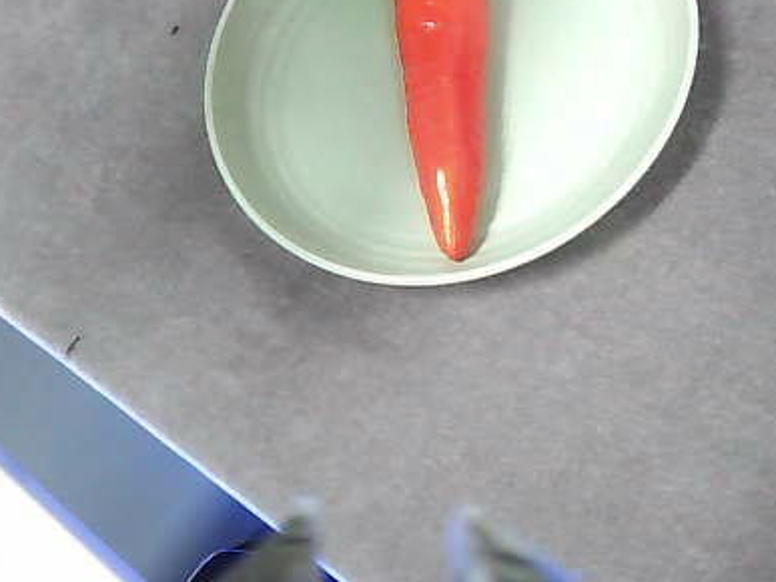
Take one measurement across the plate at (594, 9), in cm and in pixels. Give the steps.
Physical size ≈ 19.7 cm
Edge pixels: (205, 81), (690, 81)
Size in the image = 690 − 205 = 485 px
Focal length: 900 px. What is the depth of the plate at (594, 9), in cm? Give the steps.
Distance = focal length × physical size / size in the image = 900 × 19.7 / 485 = 36.6 cm
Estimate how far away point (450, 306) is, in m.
0.36
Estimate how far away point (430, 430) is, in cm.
34.4
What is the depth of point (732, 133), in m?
0.35
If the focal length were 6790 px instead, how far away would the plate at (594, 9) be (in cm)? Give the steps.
Distance = focal length × physical size / size in the image = 6790 × 19.7 / 485 = 275.8 cm
